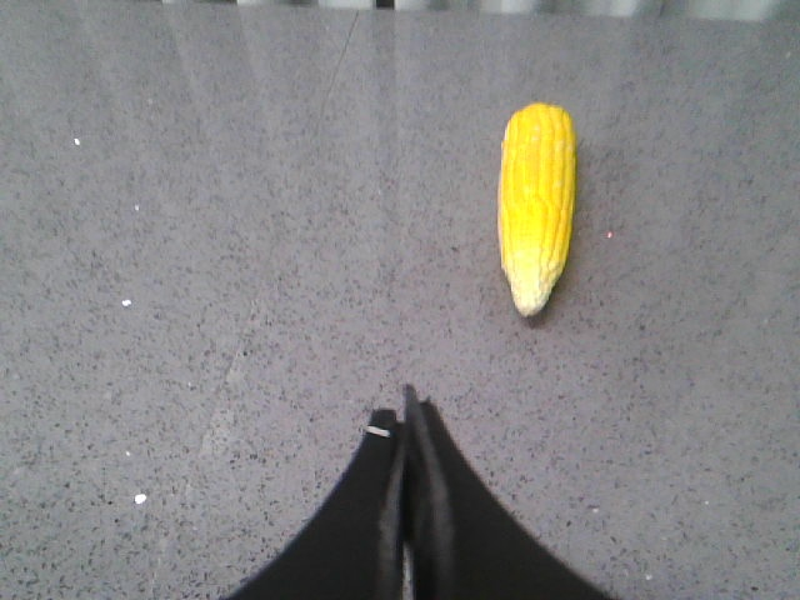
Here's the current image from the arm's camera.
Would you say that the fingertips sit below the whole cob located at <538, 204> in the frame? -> Yes.
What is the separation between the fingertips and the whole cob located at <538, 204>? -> 293 mm.
